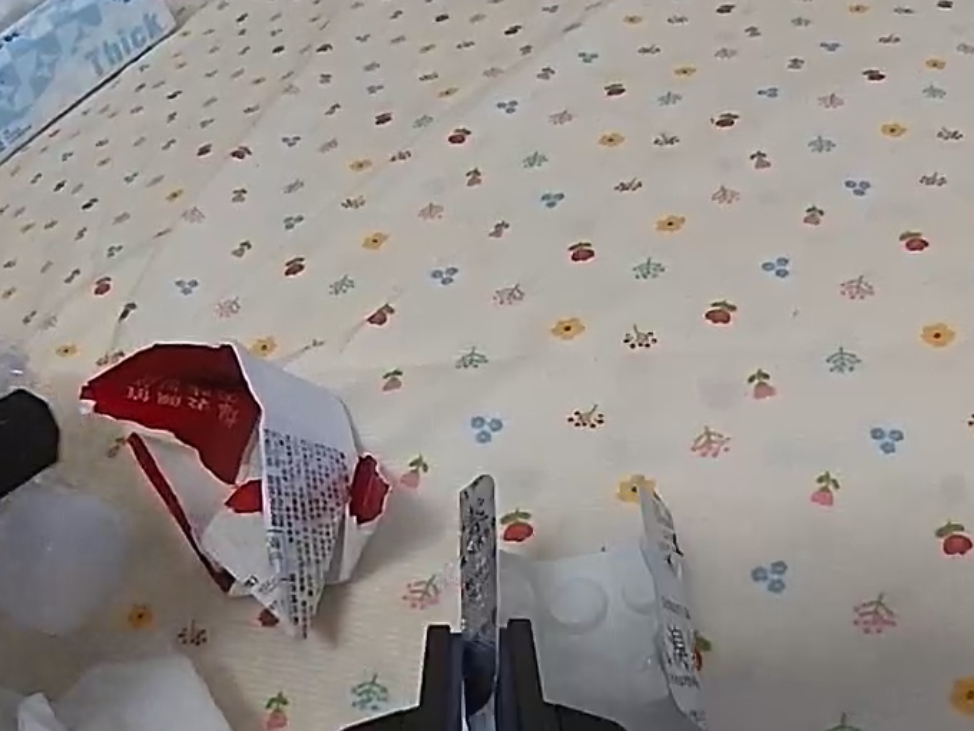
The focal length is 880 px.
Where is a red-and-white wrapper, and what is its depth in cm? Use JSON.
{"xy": [255, 462], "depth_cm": 16.6}
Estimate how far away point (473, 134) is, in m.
0.284
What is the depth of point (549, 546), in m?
0.176
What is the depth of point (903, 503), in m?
0.158
